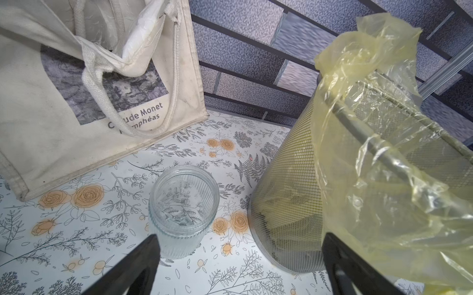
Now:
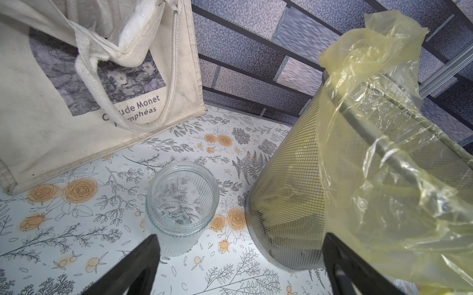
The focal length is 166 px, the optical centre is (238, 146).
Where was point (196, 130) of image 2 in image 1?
[199, 135]
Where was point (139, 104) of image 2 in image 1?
[142, 111]
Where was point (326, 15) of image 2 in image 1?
[324, 19]
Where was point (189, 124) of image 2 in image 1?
[192, 129]
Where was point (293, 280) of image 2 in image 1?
[297, 283]
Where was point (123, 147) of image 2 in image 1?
[128, 153]
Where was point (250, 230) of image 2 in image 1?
[253, 232]
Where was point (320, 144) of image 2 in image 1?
[315, 145]
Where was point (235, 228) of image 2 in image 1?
[238, 231]
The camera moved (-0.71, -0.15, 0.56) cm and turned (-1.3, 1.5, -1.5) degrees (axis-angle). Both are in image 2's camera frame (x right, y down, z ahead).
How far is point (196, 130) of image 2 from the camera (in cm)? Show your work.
In image 1: (199, 135)
Lens distortion: small
With the camera's turn undone = (199, 135) rotated by (1.3, -1.5, 1.5) degrees = (195, 130)
Parallax in x = 195 - 196 = -1 px, too small to triangulate
Estimated depth ≈ 42.9 cm
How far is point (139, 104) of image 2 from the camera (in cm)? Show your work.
In image 1: (142, 111)
Lens distortion: small
With the camera's turn undone = (142, 111) rotated by (1.3, -1.5, 1.5) degrees = (137, 104)
Parallax in x = 137 - 139 = -2 px, too small to triangulate
Estimated depth ≈ 30.5 cm
